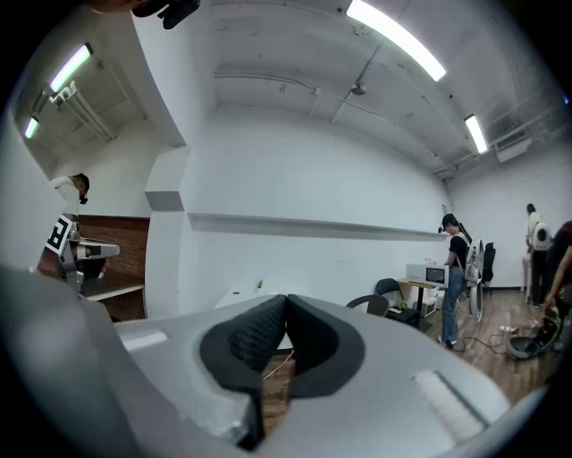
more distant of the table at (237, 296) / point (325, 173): Point (325, 173)
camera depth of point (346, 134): 1.76 metres
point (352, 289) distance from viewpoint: 1.47 metres
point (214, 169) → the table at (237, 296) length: 1.29 metres
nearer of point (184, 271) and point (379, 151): Point (184, 271)
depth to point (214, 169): 1.27 metres
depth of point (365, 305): 1.32 metres
